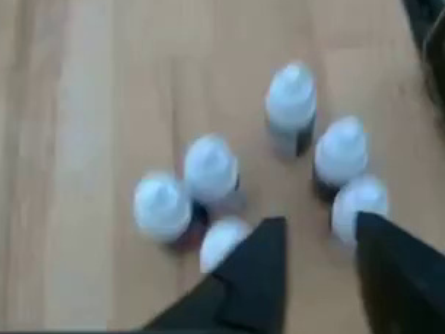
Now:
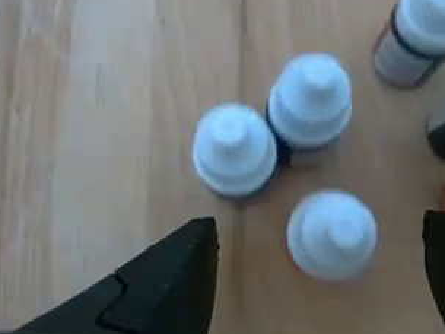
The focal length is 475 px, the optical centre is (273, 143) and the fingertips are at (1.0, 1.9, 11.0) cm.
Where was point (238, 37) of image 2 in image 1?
[171, 136]
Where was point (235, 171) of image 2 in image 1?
[162, 224]
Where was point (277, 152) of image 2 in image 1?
[192, 209]
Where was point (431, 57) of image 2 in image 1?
[292, 134]
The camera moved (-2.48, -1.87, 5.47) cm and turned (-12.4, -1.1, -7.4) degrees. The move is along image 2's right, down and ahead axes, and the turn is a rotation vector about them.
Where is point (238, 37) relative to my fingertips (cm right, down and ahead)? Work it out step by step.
In image 1: (171, 136)
Lens distortion: small
With the camera's turn undone = (171, 136) rotated by (12.4, 1.1, 7.4) degrees = (186, 19)
Disparity in x = 186 - 238 = -52 px
Pixels from centre = 186 - 273 = -87 px
Depth = (focal length × move right - pixels from centre × move ahead) / disparity = (475 × (-2.48) - (-87) × 5.47) / (-52) = (-1178 - (-475.89)) / (-52) = -702.11 / (-52) = 13.5 cm
Right of the camera = (x - centre x) × depth / focal length = (238 - 273) × 13.5 / 475 = -1.0 cm
Down from the camera = (y - centre y) × depth / focal length = (37 - 143) × 13.5 / 475 = -3.0 cm
Offset = (right, down, depth) - fingertips = (-1.0, -3.0, 13.5) - (1.0, 1.9, 11.0) = (-2.0, -4.9, 2.5) cm
Between the fingers? no
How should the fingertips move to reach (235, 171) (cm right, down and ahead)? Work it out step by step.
In image 1: (162, 224)
Lens distortion: small
With the camera's turn undone = (162, 224) rotated by (12.4, 1.1, 7.4) degrees = (170, 106)
Disparity in x = 170 - 235 = -65 px
Pixels from centre = 170 - 273 = -103 px
Depth = (focal length × move right - pixels from centre × move ahead) / disparity = (475 × (-2.48) - (-103) × 5.47) / (-65) = (-1178 - (-563.41)) / (-65) = -614.59 / (-65) = 9.5 cm
Right of the camera = (x - centre x) × depth / focal length = (235 - 273) × 9.5 / 475 = -0.8 cm
Down from the camera = (y - centre y) × depth / focal length = (171 - 143) × 9.5 / 475 = 0.6 cm
Offset = (right, down, depth) - fingertips = (-0.8, 0.6, 9.5) - (1.0, 1.9, 11.0) = (-1.8, -1.3, -1.5) cm
Between the fingers? maybe
